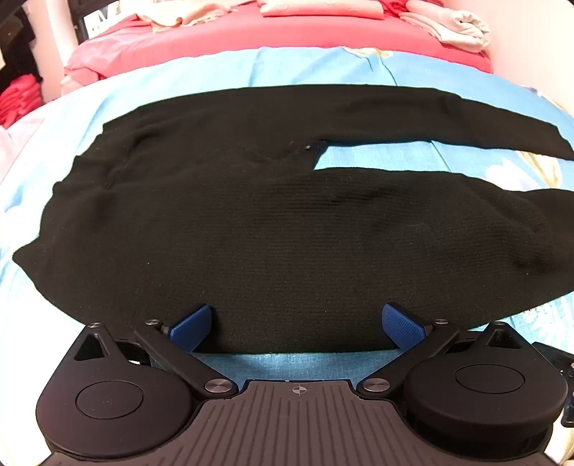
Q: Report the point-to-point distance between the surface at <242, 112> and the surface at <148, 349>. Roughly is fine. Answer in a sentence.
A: The segment joining the surface at <242, 112> and the surface at <148, 349> has a length of 268 millimeters.
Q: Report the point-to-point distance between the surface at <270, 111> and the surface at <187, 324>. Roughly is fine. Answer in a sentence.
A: The segment joining the surface at <270, 111> and the surface at <187, 324> has a length of 242 millimeters.
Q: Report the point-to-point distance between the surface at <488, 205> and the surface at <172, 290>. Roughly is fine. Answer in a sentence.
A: The segment joining the surface at <488, 205> and the surface at <172, 290> has a length of 223 millimeters.
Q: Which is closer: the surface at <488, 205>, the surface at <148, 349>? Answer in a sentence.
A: Of the surface at <488, 205> and the surface at <148, 349>, nearest the camera position is the surface at <148, 349>.
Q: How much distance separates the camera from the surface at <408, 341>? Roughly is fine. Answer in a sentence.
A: The camera depth at the surface at <408, 341> is 103 millimeters.
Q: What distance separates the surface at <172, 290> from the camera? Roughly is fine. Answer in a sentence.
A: The surface at <172, 290> has a depth from the camera of 151 millimeters.
